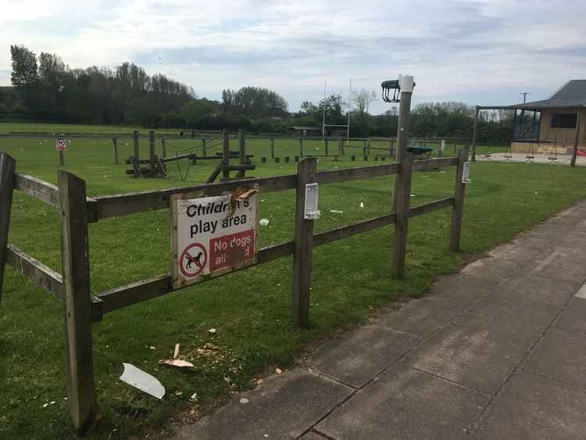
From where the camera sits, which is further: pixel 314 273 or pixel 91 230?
pixel 91 230

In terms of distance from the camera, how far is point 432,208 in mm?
6246

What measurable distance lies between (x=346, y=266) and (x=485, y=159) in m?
25.2

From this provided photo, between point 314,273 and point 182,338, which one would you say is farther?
point 314,273

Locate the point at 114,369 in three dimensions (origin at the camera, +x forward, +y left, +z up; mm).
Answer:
(3410, 1212, -1013)

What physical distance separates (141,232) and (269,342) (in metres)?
4.26

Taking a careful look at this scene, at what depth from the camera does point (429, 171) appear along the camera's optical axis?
19.0 m

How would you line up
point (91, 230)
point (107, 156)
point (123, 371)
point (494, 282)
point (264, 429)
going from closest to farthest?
point (264, 429) → point (123, 371) → point (494, 282) → point (91, 230) → point (107, 156)

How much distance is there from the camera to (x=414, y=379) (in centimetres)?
343

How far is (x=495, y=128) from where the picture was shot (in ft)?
188

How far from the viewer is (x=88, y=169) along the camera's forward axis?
1914 cm

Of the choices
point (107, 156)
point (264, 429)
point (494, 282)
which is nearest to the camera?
point (264, 429)

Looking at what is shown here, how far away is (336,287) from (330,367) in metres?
1.77

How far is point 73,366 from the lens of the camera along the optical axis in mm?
2680

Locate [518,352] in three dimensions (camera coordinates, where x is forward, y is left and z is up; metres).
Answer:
(3.92, -1.76, -1.04)

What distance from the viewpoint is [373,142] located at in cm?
5103

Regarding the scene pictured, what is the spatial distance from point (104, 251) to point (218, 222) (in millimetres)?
3688

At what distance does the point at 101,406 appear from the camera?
294cm

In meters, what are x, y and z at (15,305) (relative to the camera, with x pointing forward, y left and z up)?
(4.51, 2.49, -0.76)

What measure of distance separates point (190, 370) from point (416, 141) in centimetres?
2955

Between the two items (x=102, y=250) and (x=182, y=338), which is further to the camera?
(x=102, y=250)

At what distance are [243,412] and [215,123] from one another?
6857 cm

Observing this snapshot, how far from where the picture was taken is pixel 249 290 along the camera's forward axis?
5.12 meters
